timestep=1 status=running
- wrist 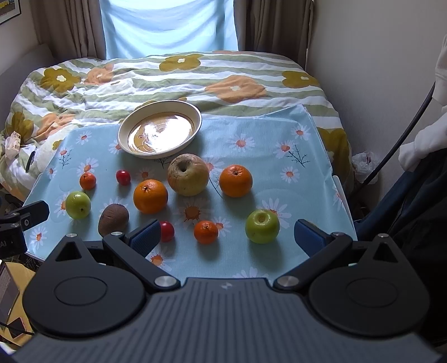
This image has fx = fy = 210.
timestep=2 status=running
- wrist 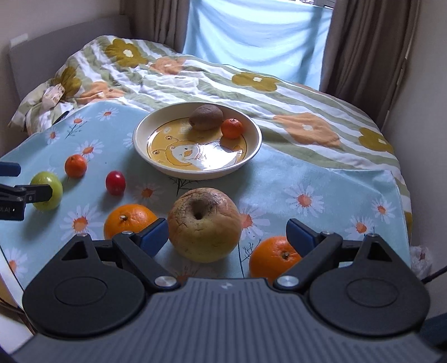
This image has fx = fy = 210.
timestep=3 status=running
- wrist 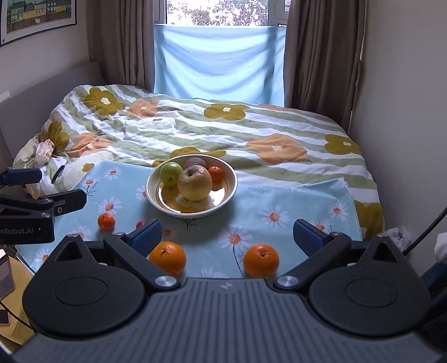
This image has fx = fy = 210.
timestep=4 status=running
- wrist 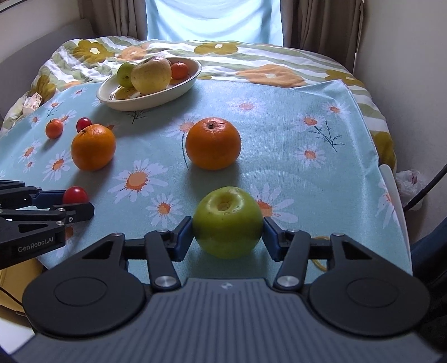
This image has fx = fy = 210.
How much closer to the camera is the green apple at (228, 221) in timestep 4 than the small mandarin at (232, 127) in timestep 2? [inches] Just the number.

8.8

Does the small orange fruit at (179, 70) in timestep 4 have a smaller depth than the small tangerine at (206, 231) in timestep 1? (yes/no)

no

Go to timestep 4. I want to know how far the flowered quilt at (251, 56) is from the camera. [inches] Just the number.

37.4

